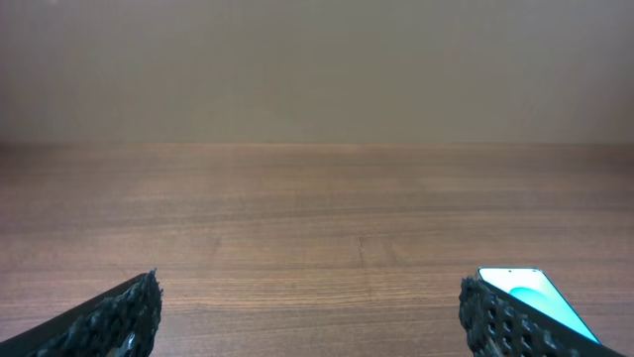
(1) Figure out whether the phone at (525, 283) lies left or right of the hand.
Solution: Right
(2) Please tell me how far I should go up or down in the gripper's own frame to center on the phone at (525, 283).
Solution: Down: 159 millimeters
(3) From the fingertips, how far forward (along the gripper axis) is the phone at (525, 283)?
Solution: 169 millimeters
